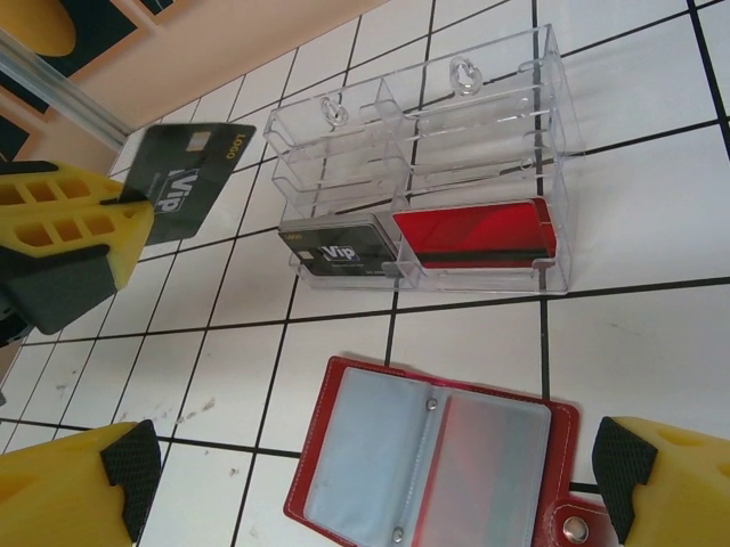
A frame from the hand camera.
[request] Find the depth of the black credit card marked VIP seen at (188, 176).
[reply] Around 20.7 cm
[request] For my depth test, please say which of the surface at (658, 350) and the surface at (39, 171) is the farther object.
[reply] The surface at (658, 350)
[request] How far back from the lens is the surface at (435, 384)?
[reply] Around 27.0 cm
